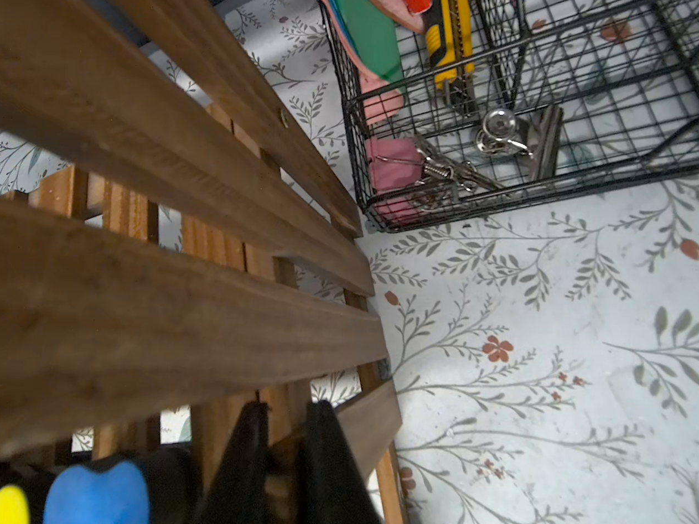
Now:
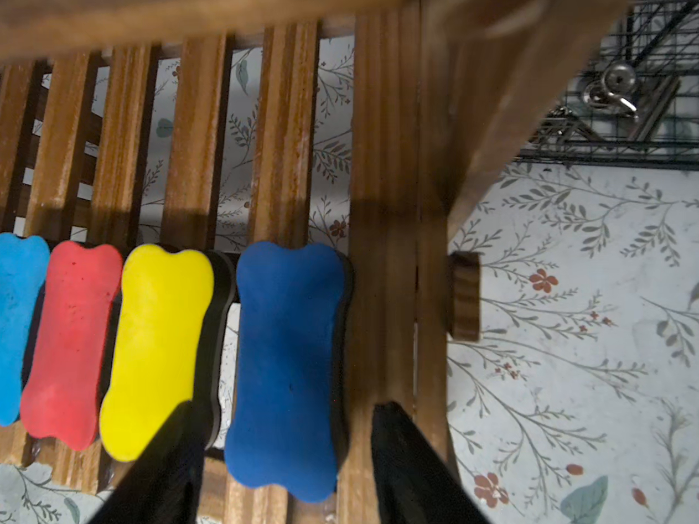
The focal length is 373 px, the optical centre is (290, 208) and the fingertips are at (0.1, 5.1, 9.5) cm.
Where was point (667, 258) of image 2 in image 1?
[616, 291]
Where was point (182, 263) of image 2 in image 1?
out of view
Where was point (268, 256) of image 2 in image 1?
[77, 486]
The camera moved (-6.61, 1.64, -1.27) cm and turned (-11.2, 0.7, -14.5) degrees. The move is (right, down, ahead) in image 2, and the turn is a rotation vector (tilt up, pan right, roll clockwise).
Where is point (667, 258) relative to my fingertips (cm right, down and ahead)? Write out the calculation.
In image 1: (616, 291)
Lens distortion: small
Corrected for the turn = (616, 291) rotated by (11.2, -0.7, 14.5) degrees = (574, 291)
Parallax in x = 574 - 667 = -93 px
Pixels from centre = 574 - 290 = 284 px
Depth = (focal length * move right - pixels from centre * move ahead) / parallax = (373 * (-6.61) - 284 * (-1.27)) / (-93) = (-2465.53 - (-360.68)) / (-93) = -2104.85 / (-93) = 22.6 cm
Right of the camera ≈ 22.9 cm
Down from the camera ≈ 2.8 cm
From the fingertips = (right, down, depth) - fingertips = (22.9, 2.8, 22.6) - (0.1, 5.1, 9.5) = (22.8, -2.3, 13.1) cm
Is that point where the fingertips would close? no
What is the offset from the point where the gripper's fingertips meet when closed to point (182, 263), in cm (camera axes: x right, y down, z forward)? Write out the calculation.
In image 1: out of view, so can't triangulate
Depth by eye ≈ 13.9 cm
Right of the camera ≈ -4.0 cm
Down from the camera ≈ 1.9 cm
From the fingertips = (right, down, depth) - fingertips = (-4.0, 1.9, 13.9) - (0.1, 5.1, 9.5) = (-4.1, -3.2, 4.4) cm
Is that point where the fingertips would close? no
